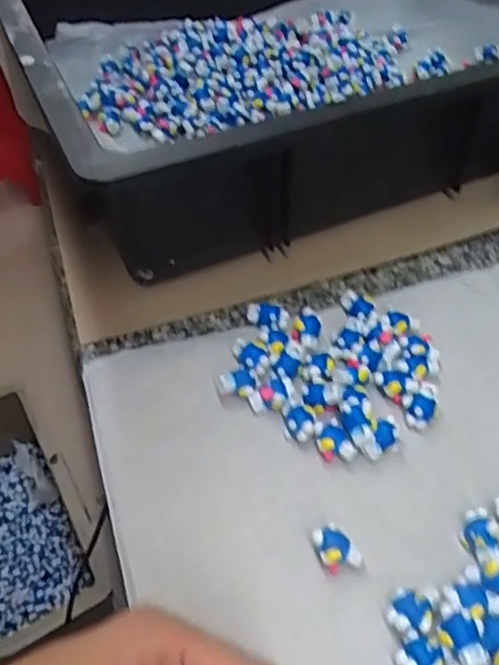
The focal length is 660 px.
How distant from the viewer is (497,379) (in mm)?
331

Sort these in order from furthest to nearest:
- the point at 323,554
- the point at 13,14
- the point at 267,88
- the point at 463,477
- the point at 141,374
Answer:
the point at 267,88 → the point at 13,14 → the point at 141,374 → the point at 463,477 → the point at 323,554

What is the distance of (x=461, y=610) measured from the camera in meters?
0.253

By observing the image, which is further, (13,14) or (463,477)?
(13,14)

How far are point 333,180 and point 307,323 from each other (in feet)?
0.266

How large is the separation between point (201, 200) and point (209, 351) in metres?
0.078

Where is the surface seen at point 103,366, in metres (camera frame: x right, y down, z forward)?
(-0.073, 0.016, 0.341)

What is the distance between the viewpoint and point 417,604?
261 mm

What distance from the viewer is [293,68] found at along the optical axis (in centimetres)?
47.4

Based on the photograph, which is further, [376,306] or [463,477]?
[376,306]

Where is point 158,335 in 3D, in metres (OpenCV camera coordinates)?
(-0.048, 0.001, 0.357)

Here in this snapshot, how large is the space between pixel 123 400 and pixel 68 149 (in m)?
0.123

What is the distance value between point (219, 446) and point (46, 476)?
81.9cm

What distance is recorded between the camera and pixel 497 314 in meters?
0.355

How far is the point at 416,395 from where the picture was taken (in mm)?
320

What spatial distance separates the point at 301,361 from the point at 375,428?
0.052 metres

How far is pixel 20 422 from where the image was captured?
104.9 centimetres

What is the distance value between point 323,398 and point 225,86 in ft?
0.854

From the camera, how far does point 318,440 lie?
0.309 metres

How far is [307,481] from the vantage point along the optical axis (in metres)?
0.311

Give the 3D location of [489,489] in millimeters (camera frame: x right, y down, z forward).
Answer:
(108, 70, 298)

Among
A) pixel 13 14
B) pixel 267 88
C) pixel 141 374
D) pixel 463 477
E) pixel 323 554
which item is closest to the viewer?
pixel 323 554

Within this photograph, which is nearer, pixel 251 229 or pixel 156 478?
pixel 156 478
